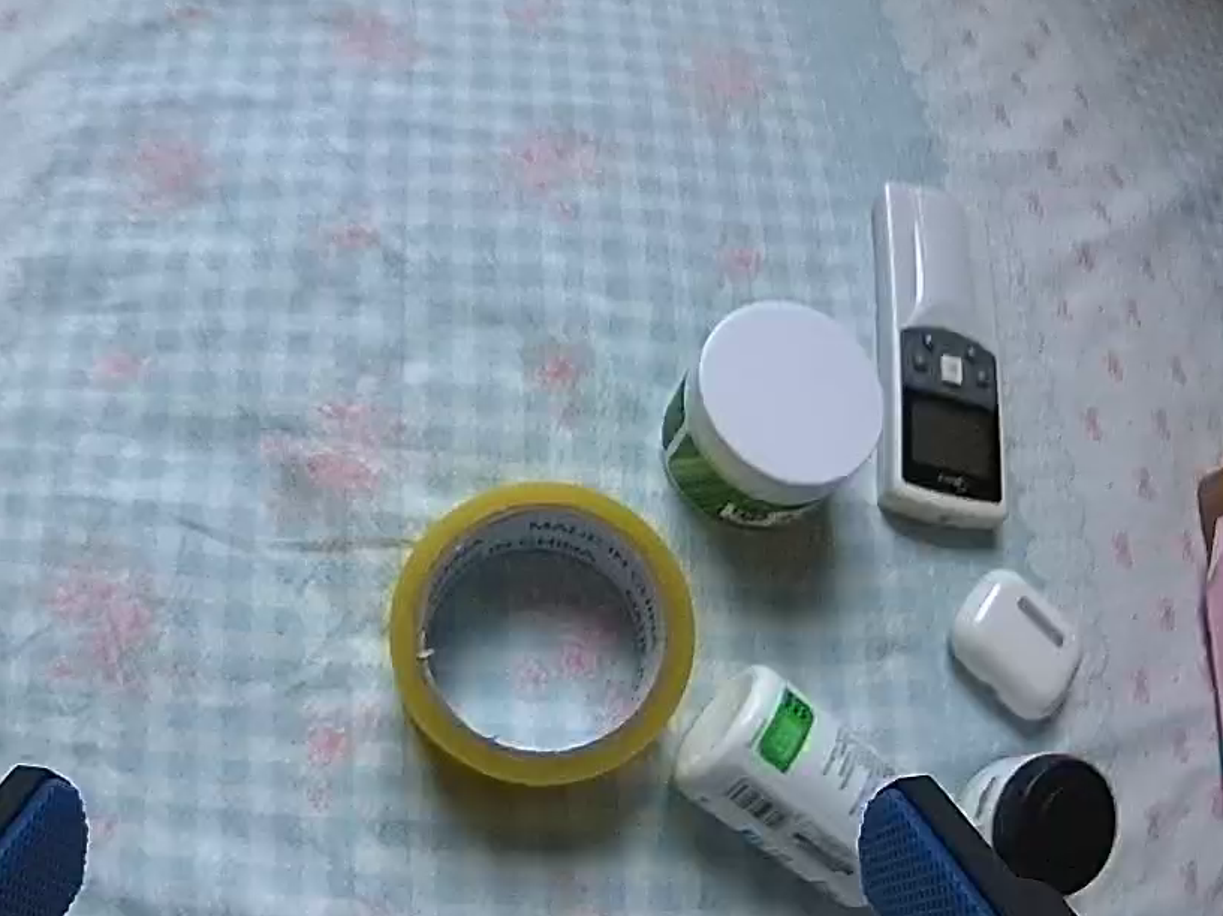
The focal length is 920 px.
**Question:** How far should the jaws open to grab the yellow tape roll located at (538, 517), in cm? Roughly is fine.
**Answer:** 9

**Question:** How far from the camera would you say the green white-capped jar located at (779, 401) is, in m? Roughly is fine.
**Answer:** 0.29

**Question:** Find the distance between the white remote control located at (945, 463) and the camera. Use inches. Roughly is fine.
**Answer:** 13

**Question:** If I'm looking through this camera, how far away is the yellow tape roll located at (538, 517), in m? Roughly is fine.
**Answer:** 0.30

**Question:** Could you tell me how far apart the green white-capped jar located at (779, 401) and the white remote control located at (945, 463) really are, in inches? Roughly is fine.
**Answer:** 4

